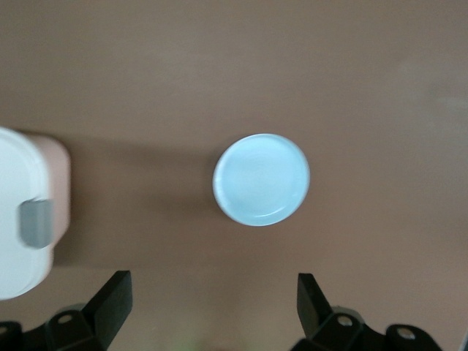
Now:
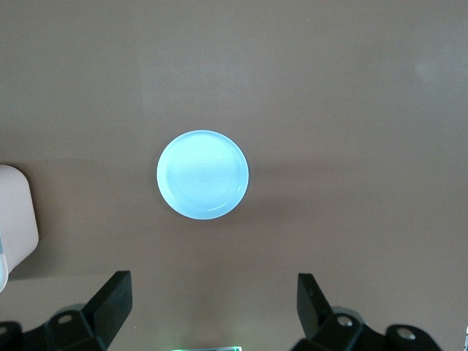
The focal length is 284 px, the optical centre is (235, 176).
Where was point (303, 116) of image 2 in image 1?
[368, 136]
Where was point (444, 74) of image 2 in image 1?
out of view
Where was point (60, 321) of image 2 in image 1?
on the gripper
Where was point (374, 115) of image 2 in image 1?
[430, 146]
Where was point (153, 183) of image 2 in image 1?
[207, 180]
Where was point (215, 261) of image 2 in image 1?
[252, 268]
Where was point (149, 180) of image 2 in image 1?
[203, 177]
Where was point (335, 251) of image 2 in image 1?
[366, 270]
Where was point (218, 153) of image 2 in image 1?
[280, 159]
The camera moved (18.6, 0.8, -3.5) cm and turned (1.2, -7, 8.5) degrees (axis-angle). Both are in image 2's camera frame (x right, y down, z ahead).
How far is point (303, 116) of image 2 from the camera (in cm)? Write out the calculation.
Match in image 1: (368, 136)
Lens distortion: small
Corrected for the turn = (368, 136) rotated by (-1.2, 7, -8.5) degrees = (405, 116)
Shift in x = 405 − 303 = 102 px
Pixels from centre = 405 − 235 = 170 px
Depth = (focal length × move right − pixels from centre × move ahead) ÷ shift = (284 × 18.6 − 170 × (-3.5)) ÷ 102 = (5282.4 − (-595)) ÷ 102 = 5877.4 ÷ 102 = 57.6 cm
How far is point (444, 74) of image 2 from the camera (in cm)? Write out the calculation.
Match in image 1: out of view, so can't triangulate
Depth by eye ≈ 57.5 cm
